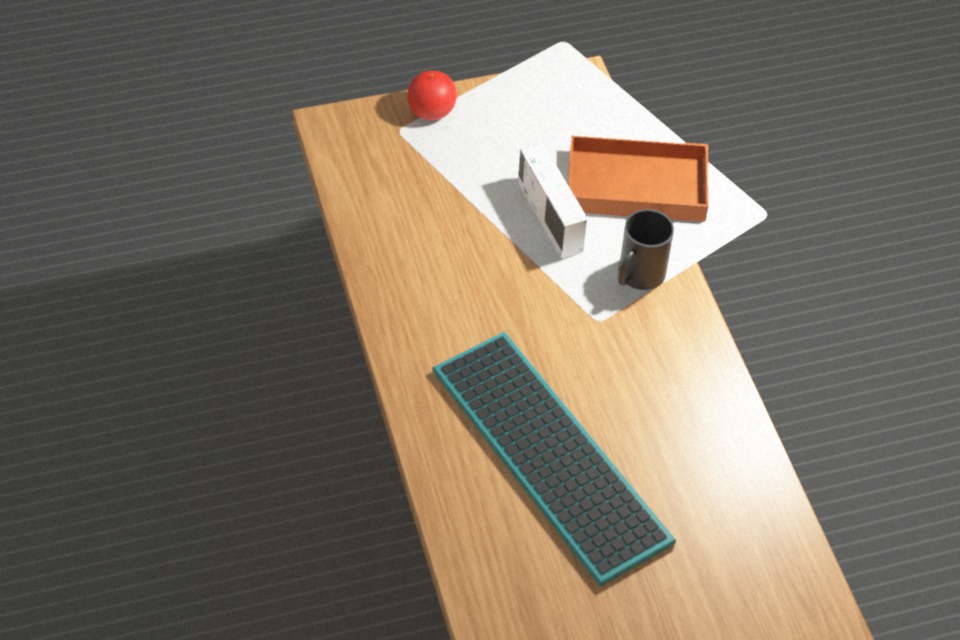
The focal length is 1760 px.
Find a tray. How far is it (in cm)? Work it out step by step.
Position in the image: (639, 177)
Edges: (569, 173), (708, 183)
Size in the image = √((708 − 569)² + (183 − 173)²) = 139 px
Real size ≈ 23.0 cm
Depth = focal length × real size / size in the image = 1760 × 23.0 / 139 = 291.2 cm
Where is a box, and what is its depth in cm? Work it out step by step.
Position in the image: (552, 200)
Edges: (522, 148), (582, 252)
Size in the image = √((582 − 522)² + (252 − 148)²) = 120 px
Real size ≈ 19.5 cm
Depth = focal length × real size / size in the image = 1760 × 19.5 / 120 = 286.0 cm
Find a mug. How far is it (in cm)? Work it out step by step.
Position in the image: (645, 249)
Edges: (639, 289), (652, 210)
Size in the image = √((652 − 639)² + (289 − 210)²) = 80 px
Real size ≈ 12.4 cm
Depth = focal length × real size / size in the image = 1760 × 12.4 / 80 = 272.8 cm
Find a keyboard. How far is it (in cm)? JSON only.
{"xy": [554, 458], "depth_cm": 252.6}
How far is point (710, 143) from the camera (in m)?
3.827
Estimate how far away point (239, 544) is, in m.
3.168
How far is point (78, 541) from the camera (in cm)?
316.1
